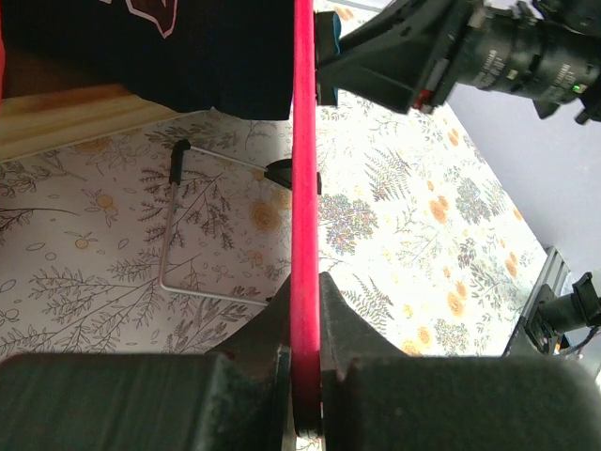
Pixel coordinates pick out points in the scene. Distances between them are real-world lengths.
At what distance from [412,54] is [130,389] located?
0.297m

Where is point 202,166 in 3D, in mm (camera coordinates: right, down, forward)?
(-98, -59, 409)

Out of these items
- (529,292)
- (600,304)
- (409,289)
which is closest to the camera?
(409,289)

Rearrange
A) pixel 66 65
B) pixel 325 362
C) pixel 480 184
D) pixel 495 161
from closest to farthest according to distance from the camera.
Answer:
pixel 325 362 → pixel 66 65 → pixel 480 184 → pixel 495 161

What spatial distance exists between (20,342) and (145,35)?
0.223 m

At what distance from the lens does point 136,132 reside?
379 millimetres

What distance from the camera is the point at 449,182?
0.760 meters

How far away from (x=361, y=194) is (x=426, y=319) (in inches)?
7.47

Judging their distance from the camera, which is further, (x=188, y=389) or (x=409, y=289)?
(x=409, y=289)

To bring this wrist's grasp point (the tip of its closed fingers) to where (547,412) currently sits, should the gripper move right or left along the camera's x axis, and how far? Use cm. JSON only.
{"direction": "right", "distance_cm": 1.6}

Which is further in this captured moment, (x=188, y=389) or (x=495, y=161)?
(x=495, y=161)

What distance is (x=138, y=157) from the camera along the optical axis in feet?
1.209

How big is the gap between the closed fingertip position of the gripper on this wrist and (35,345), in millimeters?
209

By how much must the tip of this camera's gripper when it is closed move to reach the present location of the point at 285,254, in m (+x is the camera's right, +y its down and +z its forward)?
(-0.019, 0.009, 0.272)

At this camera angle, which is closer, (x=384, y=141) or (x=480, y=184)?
(x=384, y=141)

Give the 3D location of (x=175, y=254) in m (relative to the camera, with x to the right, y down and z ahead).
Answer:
(-0.106, 0.024, 0.346)

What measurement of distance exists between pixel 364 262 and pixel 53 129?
0.344m

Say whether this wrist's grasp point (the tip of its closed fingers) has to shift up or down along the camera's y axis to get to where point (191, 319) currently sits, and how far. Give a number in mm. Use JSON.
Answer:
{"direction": "down", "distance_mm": 55}

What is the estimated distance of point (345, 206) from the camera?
0.524 metres

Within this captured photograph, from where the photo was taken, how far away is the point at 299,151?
100 mm

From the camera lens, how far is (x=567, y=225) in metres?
0.944

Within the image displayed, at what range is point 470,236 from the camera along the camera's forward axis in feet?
2.329

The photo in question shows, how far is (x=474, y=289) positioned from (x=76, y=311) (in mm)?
558

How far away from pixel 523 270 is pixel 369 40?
2.229ft

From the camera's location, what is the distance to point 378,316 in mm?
466

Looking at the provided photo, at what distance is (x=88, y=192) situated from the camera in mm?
325

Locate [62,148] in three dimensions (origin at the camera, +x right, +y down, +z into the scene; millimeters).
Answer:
(-189, -61, 329)
